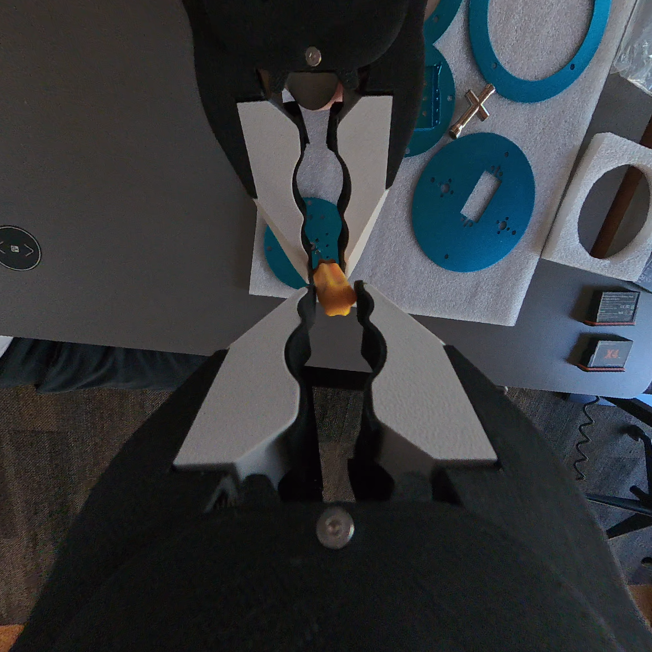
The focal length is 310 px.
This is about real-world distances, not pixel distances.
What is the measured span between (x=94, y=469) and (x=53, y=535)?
1.171 feet

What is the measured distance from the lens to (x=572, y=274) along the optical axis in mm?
312

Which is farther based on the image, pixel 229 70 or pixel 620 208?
pixel 620 208

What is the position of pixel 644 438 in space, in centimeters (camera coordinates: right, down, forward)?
(145.9, 50.5, 134.7)

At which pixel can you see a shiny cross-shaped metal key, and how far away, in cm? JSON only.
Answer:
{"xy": [474, 109], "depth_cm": 23.4}

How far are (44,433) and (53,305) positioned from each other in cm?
116.2

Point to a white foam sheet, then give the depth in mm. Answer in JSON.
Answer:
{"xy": [430, 284], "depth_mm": 295}

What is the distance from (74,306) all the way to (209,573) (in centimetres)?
29.9

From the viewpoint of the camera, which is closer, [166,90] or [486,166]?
[166,90]

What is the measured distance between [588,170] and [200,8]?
12.74 inches

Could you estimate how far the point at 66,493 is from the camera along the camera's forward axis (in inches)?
47.42

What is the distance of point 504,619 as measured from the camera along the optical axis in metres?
0.042

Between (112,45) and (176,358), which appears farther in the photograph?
(176,358)

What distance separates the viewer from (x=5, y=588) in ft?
4.388

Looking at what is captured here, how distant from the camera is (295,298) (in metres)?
0.119

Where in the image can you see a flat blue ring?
(536, 78)

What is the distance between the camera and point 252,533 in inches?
2.03

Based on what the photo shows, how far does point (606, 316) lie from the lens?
322mm

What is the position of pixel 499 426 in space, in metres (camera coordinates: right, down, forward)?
(0.041, 0.023, 0.070)

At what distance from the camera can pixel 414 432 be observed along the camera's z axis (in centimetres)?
7.0
